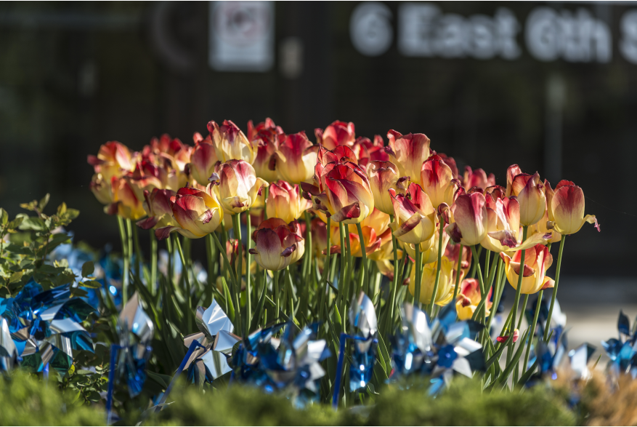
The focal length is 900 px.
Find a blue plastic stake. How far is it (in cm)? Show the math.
Position in the image: (341, 364)
Endpoints: (332, 406), (351, 335)
Span in the image = sqrt((351 - 332)^2 + (406 - 335)^2) = 73 px
Physical span: about 9.6 cm
Depth = focal length * physical span / span in the image = 900 * 9.6 / 73 = 118.4 cm
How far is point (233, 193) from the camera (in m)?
1.309
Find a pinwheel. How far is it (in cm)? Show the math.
Position in the image: (283, 361)
Endpoints: (233, 357), (320, 365)
Span in the image = sqrt((320 - 233)^2 + (365 - 357)^2) = 87 px
Physical span: about 10.9 cm
Depth = focal length * physical span / span in the image = 900 * 10.9 / 87 = 112.8 cm
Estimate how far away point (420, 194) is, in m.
1.274
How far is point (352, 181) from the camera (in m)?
1.260
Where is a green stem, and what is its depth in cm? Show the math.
Position in the image: (248, 273)
Endpoints: (246, 335), (248, 212)
Span in the image = sqrt((248 - 246)^2 + (335 - 212)^2) = 123 px
Physical span: about 18.5 cm
Depth = focal length * physical span / span in the image = 900 * 18.5 / 123 = 135.4 cm
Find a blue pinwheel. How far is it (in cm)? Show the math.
Position in the image: (436, 347)
Endpoints: (393, 345), (481, 348)
Span in the image = sqrt((481 - 393)^2 + (348 - 345)^2) = 88 px
Physical span: about 11.2 cm
Depth = focal length * physical span / span in the image = 900 * 11.2 / 88 = 114.5 cm
